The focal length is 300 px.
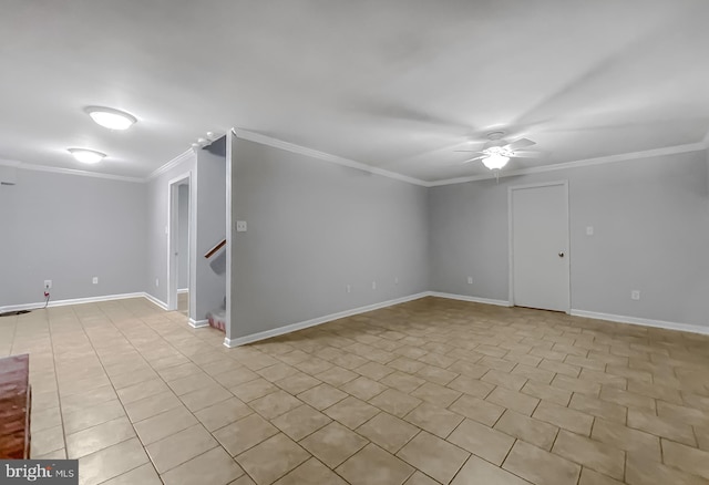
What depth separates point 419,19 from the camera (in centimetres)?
164

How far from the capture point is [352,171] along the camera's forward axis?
471 centimetres

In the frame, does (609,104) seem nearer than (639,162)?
Yes

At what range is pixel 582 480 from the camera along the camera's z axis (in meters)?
1.48

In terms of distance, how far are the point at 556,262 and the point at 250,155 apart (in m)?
4.88

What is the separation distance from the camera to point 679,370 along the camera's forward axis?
2719 millimetres

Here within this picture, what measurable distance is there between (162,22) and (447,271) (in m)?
5.66

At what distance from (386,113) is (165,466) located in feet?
9.99

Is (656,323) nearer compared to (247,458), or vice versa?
(247,458)

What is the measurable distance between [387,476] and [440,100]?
273cm

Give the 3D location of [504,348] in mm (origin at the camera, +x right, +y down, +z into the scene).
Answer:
(1651, 1164, 3275)

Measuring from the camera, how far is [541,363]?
2871 mm

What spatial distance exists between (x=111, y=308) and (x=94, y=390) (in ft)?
11.0

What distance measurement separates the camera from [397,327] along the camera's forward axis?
13.3ft

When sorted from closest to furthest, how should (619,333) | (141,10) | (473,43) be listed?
(141,10) < (473,43) < (619,333)

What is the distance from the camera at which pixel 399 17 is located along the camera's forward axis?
5.32 feet

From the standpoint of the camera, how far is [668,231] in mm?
3969

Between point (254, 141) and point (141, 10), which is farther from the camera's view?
point (254, 141)

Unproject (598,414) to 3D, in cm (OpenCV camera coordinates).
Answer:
(168, 118, 204)

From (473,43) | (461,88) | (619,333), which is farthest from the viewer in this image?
(619,333)

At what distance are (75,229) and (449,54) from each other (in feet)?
21.8

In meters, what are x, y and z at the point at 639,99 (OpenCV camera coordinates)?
(2.44, -1.23, 2.55)

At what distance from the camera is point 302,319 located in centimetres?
398
